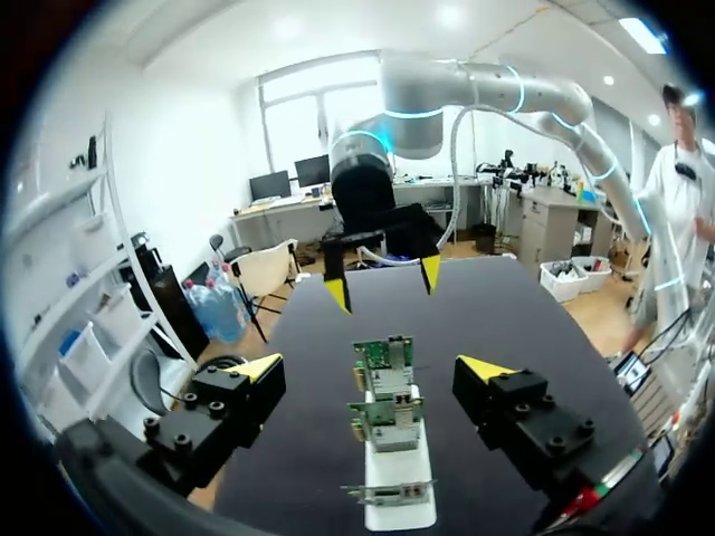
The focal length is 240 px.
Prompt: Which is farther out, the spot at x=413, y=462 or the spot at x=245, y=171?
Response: Between the spot at x=413, y=462 and the spot at x=245, y=171, the greater distance from the camera belongs to the spot at x=245, y=171.

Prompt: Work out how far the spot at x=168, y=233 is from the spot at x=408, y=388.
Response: The spot at x=168, y=233 and the spot at x=408, y=388 are 7.6 feet apart.

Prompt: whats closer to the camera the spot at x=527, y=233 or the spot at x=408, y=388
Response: Of the two, the spot at x=527, y=233 and the spot at x=408, y=388, the one nearest the camera is the spot at x=408, y=388.

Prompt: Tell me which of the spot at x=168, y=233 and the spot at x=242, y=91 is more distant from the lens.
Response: Checking the spot at x=168, y=233 against the spot at x=242, y=91, the farther from the camera turns out to be the spot at x=242, y=91.

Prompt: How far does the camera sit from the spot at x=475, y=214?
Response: Looking through the camera, the spot at x=475, y=214 is about 8.7 feet away.

